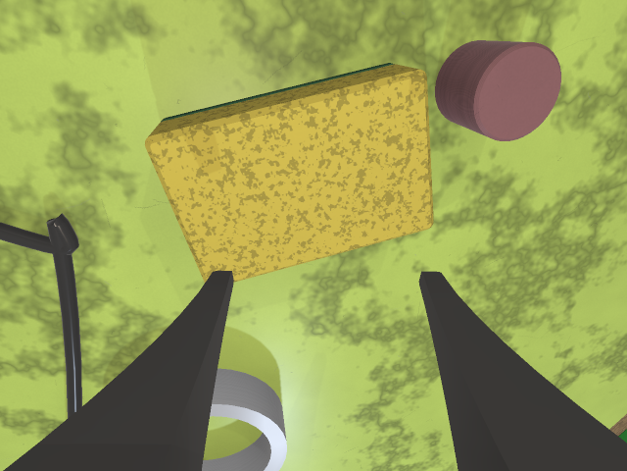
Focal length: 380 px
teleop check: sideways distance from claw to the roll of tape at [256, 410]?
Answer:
Left: 3.6 centimeters.
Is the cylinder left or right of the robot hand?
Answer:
Right.
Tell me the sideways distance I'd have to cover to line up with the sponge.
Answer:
Left: 0.9 centimeters.
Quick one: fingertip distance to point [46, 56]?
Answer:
12.5 centimeters.
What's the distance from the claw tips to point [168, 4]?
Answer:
11.0 centimeters.
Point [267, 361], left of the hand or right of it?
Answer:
Left.
